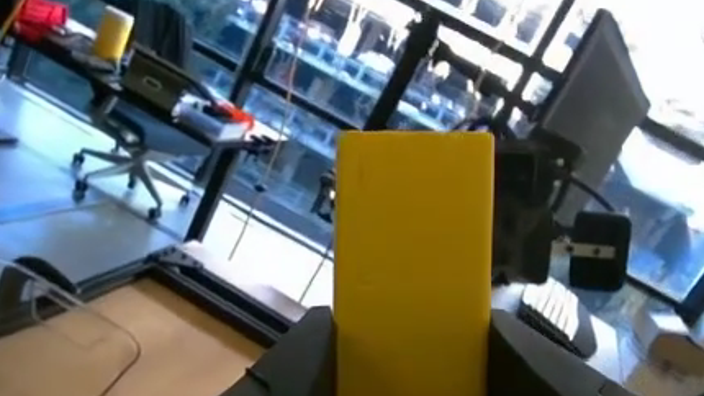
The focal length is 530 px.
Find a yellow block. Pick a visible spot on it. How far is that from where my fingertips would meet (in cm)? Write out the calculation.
Where the fingertips would meet: pixel (414, 334), depth ≈ 11.0 cm
Yellow block: pixel (413, 182), depth ≈ 9.5 cm
Ahead = object depth − fingertip depth = 9.5 − 11.0 = -1.5 cm
Right of the fingertips ≈ -0.1 cm
Down from the fingertips ≈ -3.0 cm
Distance = √(ahead² + right² + down²) = √((-1.5)² + (-0.1)² + (-3.0)²) = 3.4 cm
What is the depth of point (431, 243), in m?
0.094
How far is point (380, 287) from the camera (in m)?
0.094
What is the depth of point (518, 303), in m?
1.253
